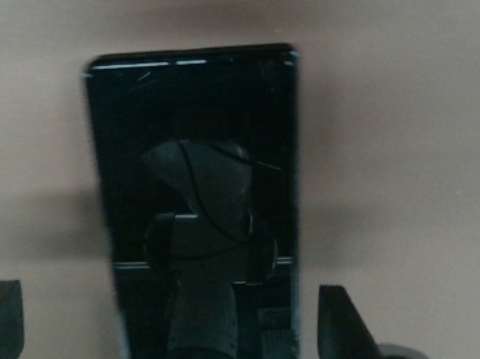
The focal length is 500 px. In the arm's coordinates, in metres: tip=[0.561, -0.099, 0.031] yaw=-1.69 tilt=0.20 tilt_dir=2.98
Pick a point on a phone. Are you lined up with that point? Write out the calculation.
Phone: pixel (192, 175)
Spot straight below the gripper: (178, 257)
Error right in the image ≈ 0.006 m
Error up in the image ≈ 0.033 m
Image right, in the arm's axes = (cos(yaw), sin(yaw)) = (cos(-1.69), sin(-1.69)) = (-0.119, -0.993)
Image up, in the arm's axes = (-sin(yaw), cos(yaw)) = (0.993, -0.119)
Move = error right × image right + error up × image up = 0.006 × (-0.119, -0.993) + 0.033 × (0.993, -0.119) = (0.032, -0.010) m
Target = tip + move = (0.561, -0.099) + (0.032, -0.010) = (0.593, -0.109) m
Length of the move = √(0.032² + (-0.010)²) = 0.034 m
Lined up (within 0.02 m)? 0.034 ≥ 0.02, so no
